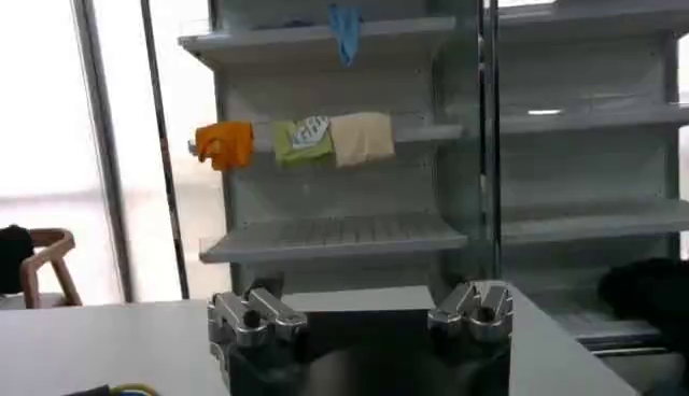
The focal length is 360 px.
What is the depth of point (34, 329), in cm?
58.8
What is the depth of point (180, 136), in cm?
174.6
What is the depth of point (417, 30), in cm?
114.5
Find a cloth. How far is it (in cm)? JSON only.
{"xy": [360, 129], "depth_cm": 114.5}
